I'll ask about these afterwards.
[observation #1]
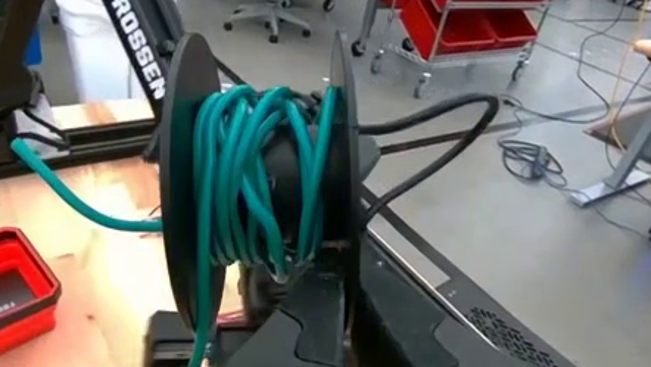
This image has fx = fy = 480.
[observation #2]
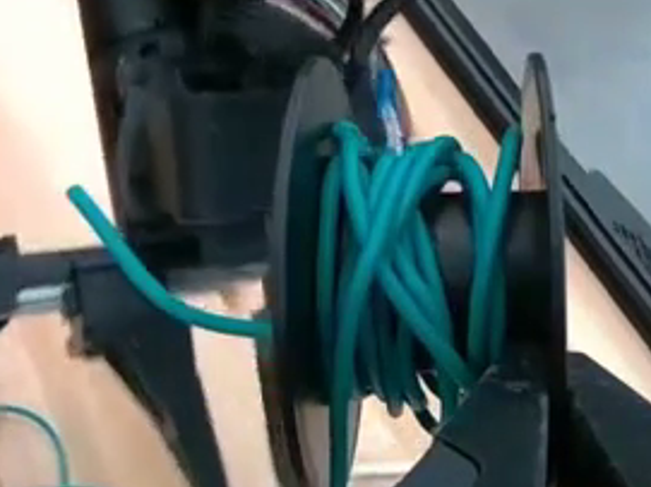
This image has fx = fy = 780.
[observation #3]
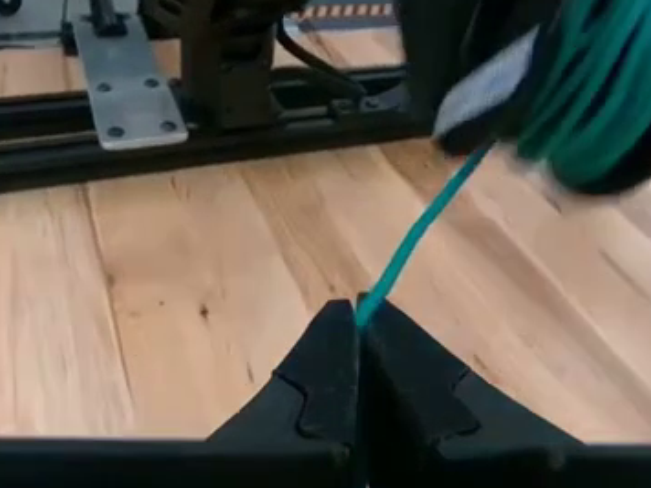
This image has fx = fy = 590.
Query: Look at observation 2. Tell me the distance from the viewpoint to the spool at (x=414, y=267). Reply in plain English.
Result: The distance from the camera to the spool at (x=414, y=267) is 0.115 m.
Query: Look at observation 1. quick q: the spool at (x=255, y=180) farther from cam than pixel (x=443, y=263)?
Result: No
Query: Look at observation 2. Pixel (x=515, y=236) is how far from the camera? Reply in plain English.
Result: Pixel (x=515, y=236) is at a depth of 0.108 m.
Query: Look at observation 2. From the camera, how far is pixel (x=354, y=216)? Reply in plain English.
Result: Measured from the camera, pixel (x=354, y=216) is 0.115 m away.
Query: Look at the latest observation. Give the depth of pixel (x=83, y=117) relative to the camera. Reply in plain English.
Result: The camera is separated from pixel (x=83, y=117) by 0.368 m.
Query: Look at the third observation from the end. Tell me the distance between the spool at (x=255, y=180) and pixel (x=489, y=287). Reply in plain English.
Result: The straight-line distance between the spool at (x=255, y=180) and pixel (x=489, y=287) is 1.797 m.
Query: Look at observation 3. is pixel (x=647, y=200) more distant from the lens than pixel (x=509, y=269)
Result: Yes
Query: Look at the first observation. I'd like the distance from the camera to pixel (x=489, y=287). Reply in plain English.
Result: The estimated depth of pixel (x=489, y=287) from the camera is 1.761 m.
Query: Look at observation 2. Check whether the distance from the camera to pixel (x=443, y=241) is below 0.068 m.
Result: No
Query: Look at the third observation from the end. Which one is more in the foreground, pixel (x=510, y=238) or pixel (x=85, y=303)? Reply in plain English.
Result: Between pixel (x=85, y=303) and pixel (x=510, y=238), the nearer to the camera turns out to be pixel (x=85, y=303).
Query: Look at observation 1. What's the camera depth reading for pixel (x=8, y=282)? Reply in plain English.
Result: Pixel (x=8, y=282) lies at roughly 0.456 m from the camera.
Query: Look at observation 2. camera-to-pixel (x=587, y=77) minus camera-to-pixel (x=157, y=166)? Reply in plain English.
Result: Depth-wise, pixel (x=587, y=77) exceeds pixel (x=157, y=166) by 1.779 m.
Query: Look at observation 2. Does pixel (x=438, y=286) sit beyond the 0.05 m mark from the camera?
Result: Yes
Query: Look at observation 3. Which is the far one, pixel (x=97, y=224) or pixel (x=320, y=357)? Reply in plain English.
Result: Of pixel (x=97, y=224) and pixel (x=320, y=357), the more distant from the viewpoint is pixel (x=97, y=224).
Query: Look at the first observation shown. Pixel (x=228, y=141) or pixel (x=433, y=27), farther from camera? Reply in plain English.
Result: From the camera's viewpoint, the farther of pixel (x=228, y=141) and pixel (x=433, y=27) is pixel (x=433, y=27).
